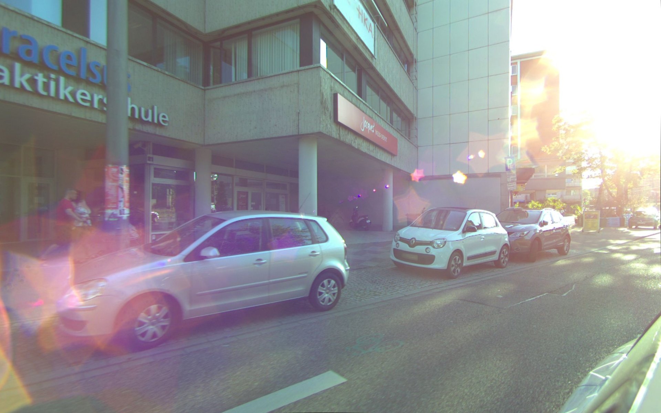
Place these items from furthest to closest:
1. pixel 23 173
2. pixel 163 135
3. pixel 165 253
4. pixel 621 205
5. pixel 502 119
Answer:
1. pixel 621 205
2. pixel 502 119
3. pixel 23 173
4. pixel 163 135
5. pixel 165 253

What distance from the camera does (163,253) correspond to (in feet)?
13.6

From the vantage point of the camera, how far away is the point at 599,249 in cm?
1303

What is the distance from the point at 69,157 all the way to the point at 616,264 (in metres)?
18.6

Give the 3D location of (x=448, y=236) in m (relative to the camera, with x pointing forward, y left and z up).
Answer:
(7.58, -2.71, -0.73)

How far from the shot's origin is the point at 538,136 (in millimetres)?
47358

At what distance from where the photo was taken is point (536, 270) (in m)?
8.56

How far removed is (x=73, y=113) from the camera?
8500mm

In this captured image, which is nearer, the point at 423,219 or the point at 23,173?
the point at 423,219

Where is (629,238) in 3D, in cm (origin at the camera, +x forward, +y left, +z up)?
(1727, -1532, -174)

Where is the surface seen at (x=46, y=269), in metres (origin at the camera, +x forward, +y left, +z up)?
(7.10, 5.81, -1.35)

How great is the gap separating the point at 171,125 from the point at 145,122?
0.94 metres

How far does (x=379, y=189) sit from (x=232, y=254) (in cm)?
2029

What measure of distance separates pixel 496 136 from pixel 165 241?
834 inches

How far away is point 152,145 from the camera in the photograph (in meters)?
12.0

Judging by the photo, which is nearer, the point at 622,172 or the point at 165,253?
the point at 165,253

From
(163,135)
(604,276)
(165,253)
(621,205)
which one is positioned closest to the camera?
(165,253)

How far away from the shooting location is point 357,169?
20.9 meters

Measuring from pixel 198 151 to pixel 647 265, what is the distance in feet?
47.6

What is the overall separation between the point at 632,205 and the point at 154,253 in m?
37.5

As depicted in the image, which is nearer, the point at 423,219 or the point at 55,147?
the point at 423,219

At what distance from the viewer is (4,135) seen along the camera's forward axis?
10.9 metres

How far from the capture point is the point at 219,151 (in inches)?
563
